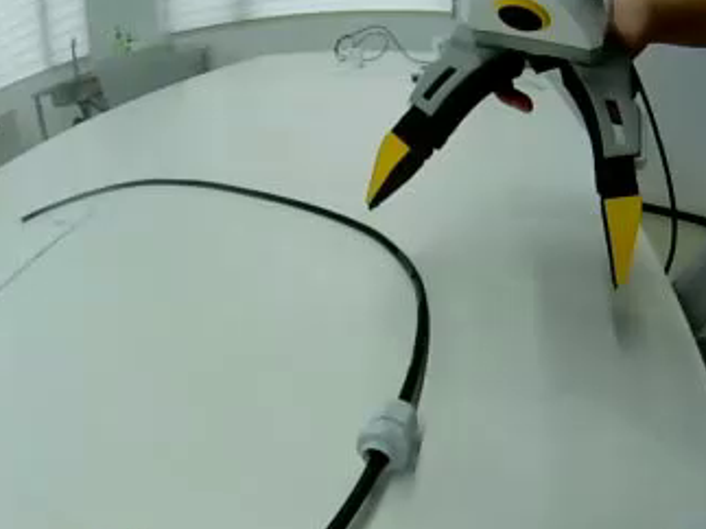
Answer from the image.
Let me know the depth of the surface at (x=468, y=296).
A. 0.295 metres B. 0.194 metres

A

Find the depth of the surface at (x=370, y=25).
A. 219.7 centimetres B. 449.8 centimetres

A

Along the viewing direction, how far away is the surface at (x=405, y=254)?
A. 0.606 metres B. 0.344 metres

B

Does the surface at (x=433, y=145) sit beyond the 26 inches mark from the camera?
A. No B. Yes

A

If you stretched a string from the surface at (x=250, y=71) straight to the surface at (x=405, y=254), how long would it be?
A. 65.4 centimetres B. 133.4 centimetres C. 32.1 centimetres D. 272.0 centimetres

B

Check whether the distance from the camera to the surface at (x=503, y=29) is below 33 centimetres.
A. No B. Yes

B

